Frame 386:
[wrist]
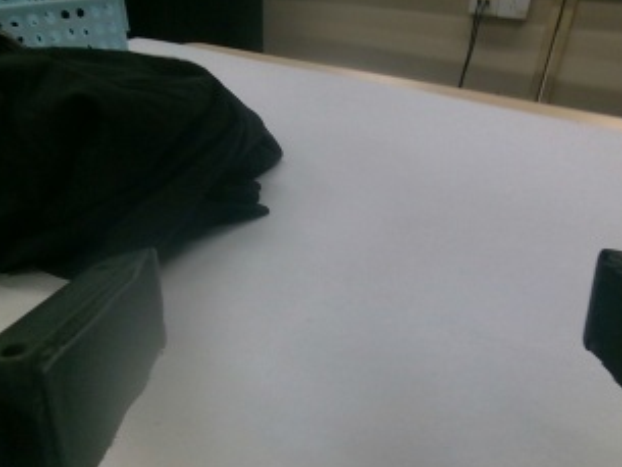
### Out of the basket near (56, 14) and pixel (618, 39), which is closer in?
The closer one is the basket near (56, 14).

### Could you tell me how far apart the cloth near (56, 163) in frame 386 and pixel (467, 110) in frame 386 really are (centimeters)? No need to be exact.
That's roughly 34 cm.

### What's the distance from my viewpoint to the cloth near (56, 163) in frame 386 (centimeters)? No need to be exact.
21 cm from the camera.

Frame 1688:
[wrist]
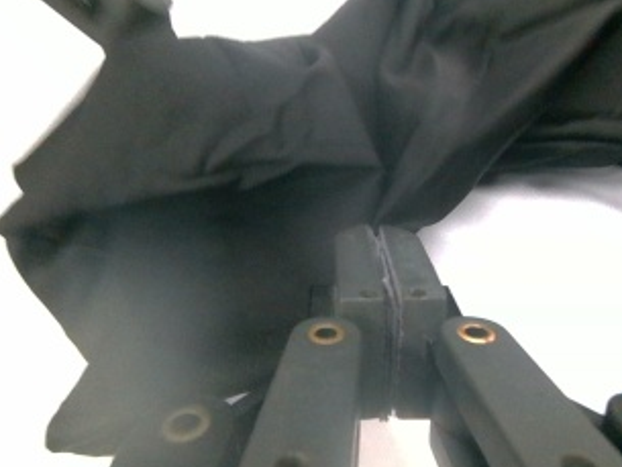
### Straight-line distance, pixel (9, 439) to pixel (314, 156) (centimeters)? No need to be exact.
approx 13 cm

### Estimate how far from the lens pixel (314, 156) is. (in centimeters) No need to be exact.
Somewhere near 15 cm.

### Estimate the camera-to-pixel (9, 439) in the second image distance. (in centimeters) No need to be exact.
Depth: 14 cm.

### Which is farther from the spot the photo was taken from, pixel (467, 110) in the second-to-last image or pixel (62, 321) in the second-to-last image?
The farther one is pixel (467, 110) in the second-to-last image.

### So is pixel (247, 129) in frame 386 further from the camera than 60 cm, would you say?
no

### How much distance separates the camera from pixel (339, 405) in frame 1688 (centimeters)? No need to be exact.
I'd estimate 6 cm.

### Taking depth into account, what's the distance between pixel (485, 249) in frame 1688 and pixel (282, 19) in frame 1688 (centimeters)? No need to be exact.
Roughly 14 cm.

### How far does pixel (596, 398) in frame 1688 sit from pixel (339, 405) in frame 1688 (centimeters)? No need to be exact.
Estimated: 8 cm.

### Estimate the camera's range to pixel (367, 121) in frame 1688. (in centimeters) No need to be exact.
The camera is 16 cm from pixel (367, 121) in frame 1688.

